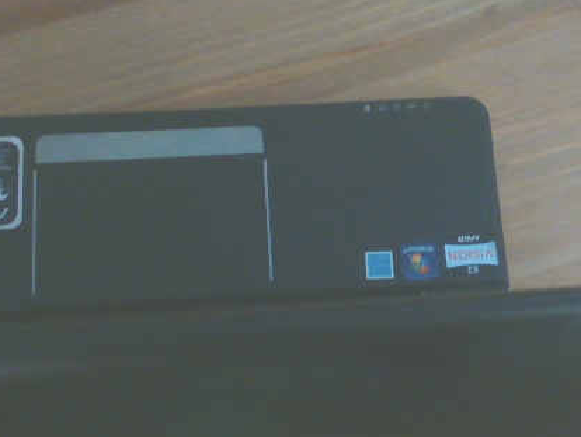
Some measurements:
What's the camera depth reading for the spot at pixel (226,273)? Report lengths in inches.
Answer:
12.4 inches
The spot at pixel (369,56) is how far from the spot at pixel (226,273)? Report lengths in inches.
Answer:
4.2 inches
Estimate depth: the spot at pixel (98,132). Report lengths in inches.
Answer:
12.9 inches
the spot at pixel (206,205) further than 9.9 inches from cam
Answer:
yes
